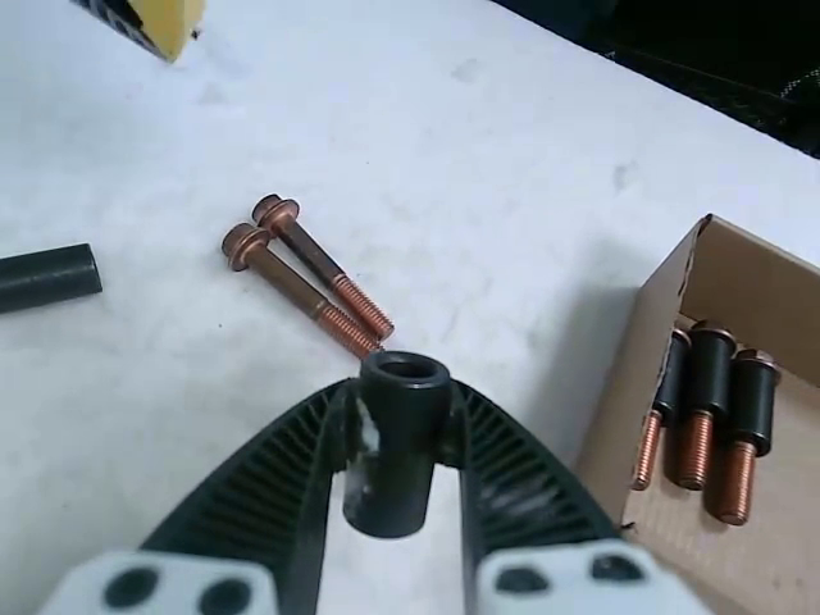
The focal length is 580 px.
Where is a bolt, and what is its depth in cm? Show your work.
Position in the image: (274, 214)
Edge pixels: (261, 199), (390, 320)
Size in pixels = √((390 - 261)² + (320 - 199)²) = 177 px
Actual size ≈ 7.2 cm
Depth = focal length · actual size / size in pixels = 580 · 7.2 / 177 = 23.6 cm
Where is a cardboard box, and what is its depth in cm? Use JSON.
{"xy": [724, 276], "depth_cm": 24.9}
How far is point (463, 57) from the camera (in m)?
0.365
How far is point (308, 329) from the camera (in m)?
0.219
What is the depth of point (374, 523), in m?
0.126
